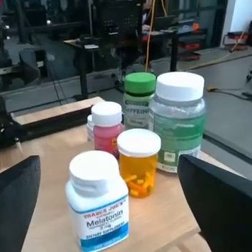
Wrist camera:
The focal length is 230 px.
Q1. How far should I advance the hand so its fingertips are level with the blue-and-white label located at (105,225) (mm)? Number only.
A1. 55

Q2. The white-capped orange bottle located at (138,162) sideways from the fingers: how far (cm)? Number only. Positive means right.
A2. 3.6

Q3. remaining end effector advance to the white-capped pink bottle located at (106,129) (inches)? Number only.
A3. 6.7

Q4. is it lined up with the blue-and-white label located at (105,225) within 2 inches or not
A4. no

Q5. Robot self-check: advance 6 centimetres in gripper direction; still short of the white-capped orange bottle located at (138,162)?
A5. yes

